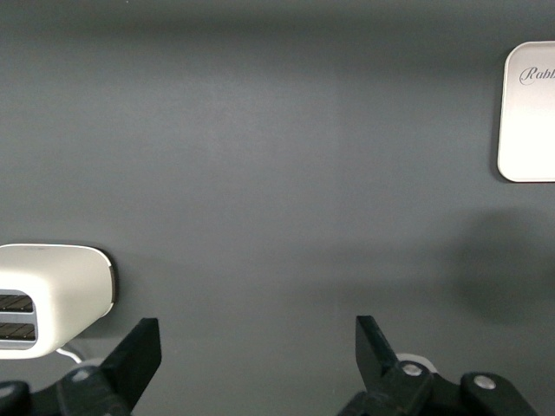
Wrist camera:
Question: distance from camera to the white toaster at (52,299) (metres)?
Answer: roughly 0.459 m

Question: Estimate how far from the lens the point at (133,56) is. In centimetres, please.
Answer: roughly 56.5 cm

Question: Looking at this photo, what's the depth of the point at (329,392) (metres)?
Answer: roughly 0.629 m

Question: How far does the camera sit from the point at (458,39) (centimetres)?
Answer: roughly 54.1 cm

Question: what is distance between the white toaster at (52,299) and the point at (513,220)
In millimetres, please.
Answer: roughly 734 mm

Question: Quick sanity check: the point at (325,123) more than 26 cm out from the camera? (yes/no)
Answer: yes

